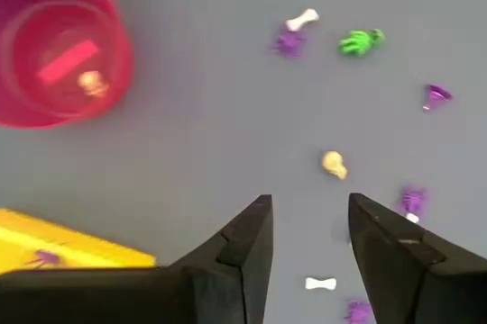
my fingertips and the pink bowl seen at (53, 58), less than 100 millimeters apart?
Answer:
No
